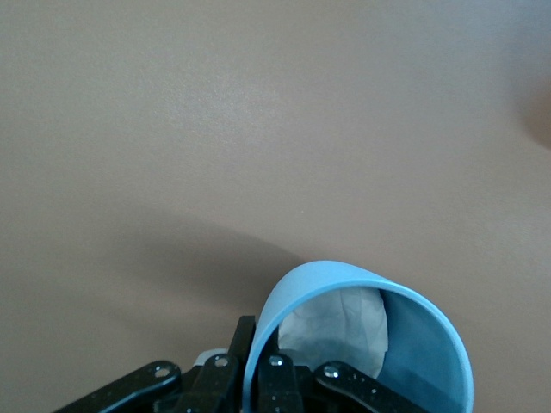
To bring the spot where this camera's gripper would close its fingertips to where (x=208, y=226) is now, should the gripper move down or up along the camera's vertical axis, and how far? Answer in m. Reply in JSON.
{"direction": "up", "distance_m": 0.051}

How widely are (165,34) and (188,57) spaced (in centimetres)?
2.0

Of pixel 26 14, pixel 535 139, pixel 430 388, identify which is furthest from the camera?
pixel 535 139

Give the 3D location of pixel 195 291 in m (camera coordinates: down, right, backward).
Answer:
(0.056, -0.057, -0.230)

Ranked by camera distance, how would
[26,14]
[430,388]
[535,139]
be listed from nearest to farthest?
[430,388] → [26,14] → [535,139]

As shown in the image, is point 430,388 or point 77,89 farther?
point 77,89

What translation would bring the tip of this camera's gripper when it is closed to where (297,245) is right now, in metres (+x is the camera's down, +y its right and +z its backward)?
(-0.038, 0.024, -0.068)

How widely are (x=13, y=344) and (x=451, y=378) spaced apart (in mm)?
265

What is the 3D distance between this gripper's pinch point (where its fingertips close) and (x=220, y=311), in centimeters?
7.4

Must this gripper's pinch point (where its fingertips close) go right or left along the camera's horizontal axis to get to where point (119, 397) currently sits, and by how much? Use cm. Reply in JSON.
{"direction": "left", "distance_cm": 3.6}

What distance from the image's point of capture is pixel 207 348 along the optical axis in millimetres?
233

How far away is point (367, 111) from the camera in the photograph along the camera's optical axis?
22.9 cm

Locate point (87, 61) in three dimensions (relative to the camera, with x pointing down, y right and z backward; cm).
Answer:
(-9.6, -12.4, -21.4)

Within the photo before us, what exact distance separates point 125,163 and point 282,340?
0.497ft

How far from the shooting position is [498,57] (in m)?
0.233

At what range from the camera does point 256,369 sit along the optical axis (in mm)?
119

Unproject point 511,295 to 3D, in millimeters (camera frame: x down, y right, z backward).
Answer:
(64, 174, -246)

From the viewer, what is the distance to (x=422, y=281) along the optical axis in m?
0.241

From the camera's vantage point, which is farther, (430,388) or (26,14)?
(26,14)

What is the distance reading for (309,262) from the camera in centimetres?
22.0

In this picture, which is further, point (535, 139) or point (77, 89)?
point (535, 139)

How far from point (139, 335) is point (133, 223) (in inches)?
3.09

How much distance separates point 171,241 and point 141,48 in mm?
128

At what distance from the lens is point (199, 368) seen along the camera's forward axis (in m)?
0.123

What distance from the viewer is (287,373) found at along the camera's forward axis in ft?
0.362

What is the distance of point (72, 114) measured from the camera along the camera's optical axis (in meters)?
0.216

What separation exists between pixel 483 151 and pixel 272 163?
15.1 centimetres
